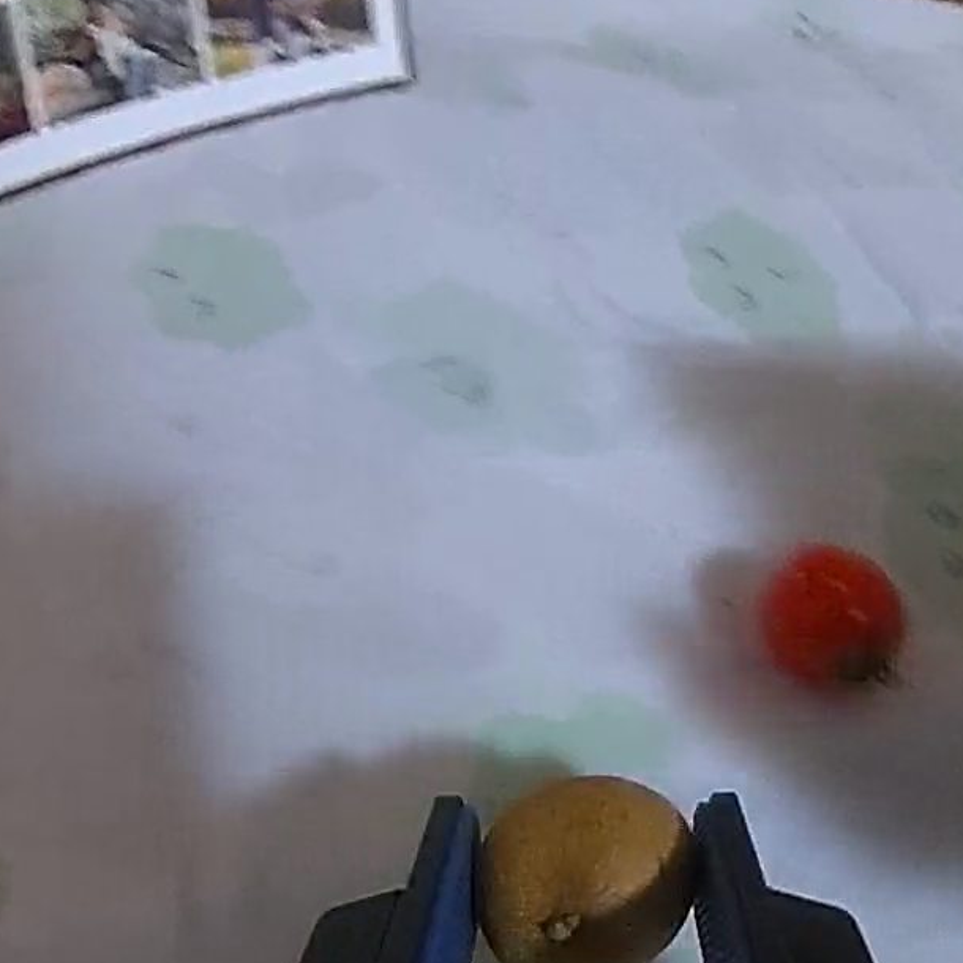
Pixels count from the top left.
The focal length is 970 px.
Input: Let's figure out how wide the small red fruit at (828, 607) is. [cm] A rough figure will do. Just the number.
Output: 3
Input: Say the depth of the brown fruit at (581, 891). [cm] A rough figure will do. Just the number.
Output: 11
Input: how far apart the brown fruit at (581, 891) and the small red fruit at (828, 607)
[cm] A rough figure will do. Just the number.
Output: 8
